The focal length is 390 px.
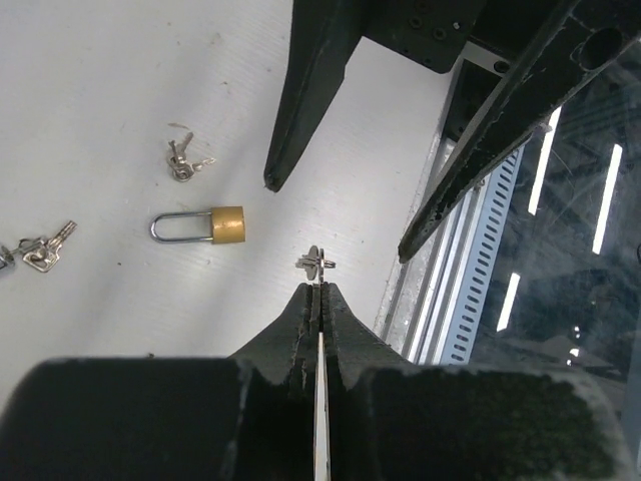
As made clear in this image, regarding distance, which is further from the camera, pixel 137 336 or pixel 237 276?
pixel 237 276

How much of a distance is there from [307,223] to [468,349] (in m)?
0.228

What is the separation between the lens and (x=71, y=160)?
28.9 cm

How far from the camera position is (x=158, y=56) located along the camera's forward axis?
1.039 feet

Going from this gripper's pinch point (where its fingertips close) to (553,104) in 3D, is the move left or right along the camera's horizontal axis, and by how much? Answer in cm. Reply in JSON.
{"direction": "right", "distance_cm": 6.1}

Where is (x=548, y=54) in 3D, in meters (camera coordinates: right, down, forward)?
(0.057, -0.048, 0.098)

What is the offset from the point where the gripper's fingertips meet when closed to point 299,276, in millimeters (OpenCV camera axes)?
(-19, 10, 205)

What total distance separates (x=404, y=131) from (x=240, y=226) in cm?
20.2

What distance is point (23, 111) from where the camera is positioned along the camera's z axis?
10.96 inches

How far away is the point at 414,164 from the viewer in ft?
1.347

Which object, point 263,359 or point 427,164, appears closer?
point 263,359

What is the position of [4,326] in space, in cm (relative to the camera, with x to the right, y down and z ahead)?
(-21.8, 5.6, 26.7)

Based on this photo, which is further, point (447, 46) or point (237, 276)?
point (237, 276)

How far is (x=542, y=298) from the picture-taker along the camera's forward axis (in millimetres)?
477

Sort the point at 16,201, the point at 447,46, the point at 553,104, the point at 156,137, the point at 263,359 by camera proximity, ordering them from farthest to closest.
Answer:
the point at 156,137, the point at 16,201, the point at 447,46, the point at 553,104, the point at 263,359

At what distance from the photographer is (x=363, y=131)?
1.274 feet

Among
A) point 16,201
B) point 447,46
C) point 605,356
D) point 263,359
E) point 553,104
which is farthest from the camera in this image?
point 605,356

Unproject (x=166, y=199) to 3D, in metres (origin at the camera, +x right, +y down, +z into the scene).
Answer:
(-0.123, -0.036, 0.313)

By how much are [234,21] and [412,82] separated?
0.620ft

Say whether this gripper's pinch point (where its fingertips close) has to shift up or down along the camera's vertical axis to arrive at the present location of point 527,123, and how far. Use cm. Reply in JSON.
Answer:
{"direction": "up", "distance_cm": 5.1}

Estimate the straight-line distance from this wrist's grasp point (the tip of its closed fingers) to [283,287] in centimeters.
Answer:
20.2

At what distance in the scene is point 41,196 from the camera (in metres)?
0.280

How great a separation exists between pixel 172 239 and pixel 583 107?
553 millimetres

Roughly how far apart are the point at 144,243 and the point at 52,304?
0.075 metres

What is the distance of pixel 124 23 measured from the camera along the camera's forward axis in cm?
30.8

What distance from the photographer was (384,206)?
393 millimetres

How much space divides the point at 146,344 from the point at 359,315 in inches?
7.34
